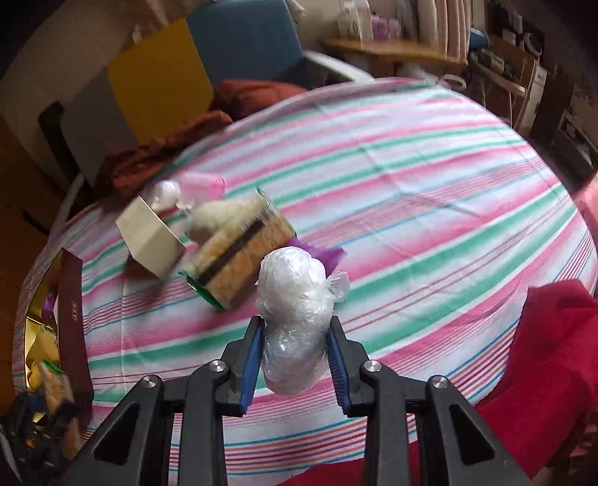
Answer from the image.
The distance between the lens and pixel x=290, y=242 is 21.0 cm.
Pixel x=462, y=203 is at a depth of 21.0 cm.
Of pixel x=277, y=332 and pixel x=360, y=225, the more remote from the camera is pixel x=360, y=225.
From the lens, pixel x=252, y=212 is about 19.1 cm away.
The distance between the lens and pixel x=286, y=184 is 27.2 cm.
